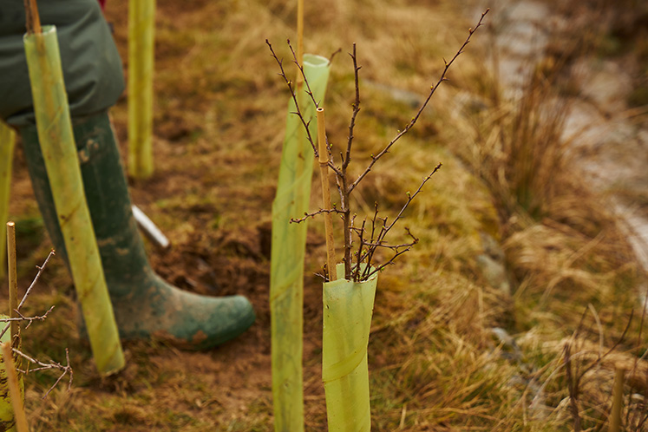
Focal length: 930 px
**Need to know the nearer one: the wooden stake at pixel (326, 194) or the green rubber boot at pixel (128, 252). Format: JSON**
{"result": "wooden stake"}

**Length of the green rubber boot at pixel (128, 252)? I need it in millimeters. No need to be exact. Format: JSON**
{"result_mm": 504}

**Report the depth value at the sapling at pixel (356, 263). I need it in millimeters. No need to be exact. Format: JSON**
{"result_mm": 1097}

